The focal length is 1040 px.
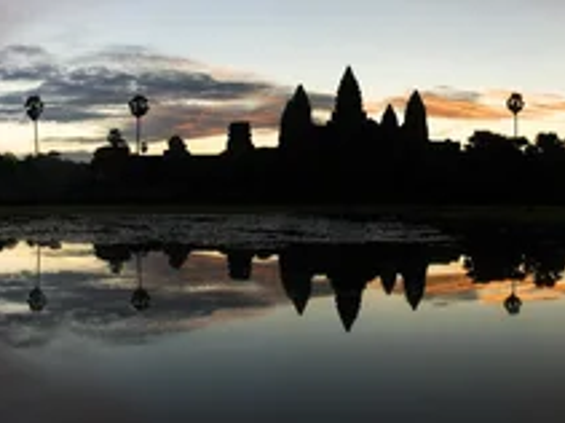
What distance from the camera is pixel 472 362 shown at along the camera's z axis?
15124 millimetres

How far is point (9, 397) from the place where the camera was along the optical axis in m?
12.8

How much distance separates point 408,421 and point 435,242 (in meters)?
35.9

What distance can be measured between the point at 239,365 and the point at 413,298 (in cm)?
964

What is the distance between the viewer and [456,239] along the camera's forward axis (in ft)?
163

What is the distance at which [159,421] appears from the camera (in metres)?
11.5

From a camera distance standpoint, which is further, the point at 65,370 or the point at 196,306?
the point at 196,306

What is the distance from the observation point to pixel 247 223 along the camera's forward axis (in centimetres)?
6892

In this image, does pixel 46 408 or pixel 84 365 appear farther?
pixel 84 365

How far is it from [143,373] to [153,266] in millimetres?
19242

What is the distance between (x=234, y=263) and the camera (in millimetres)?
34388

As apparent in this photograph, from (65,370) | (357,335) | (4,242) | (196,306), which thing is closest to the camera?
(65,370)

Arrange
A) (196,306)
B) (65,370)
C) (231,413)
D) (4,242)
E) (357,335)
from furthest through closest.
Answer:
(4,242) → (196,306) → (357,335) → (65,370) → (231,413)

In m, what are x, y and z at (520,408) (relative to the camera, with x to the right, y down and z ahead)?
(2.78, 2.30, 12.03)

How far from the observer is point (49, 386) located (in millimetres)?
13501

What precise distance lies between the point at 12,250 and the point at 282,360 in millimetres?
28717

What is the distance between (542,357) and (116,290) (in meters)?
12.9

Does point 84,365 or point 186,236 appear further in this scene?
point 186,236

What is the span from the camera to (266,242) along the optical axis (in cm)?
4620

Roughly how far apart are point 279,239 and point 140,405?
36138 mm

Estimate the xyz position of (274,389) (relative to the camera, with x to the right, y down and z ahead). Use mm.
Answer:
(-96, 2244, 13127)

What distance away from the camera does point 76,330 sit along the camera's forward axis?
18717 mm

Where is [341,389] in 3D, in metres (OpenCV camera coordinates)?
(0.75, 2.25, 13.14)
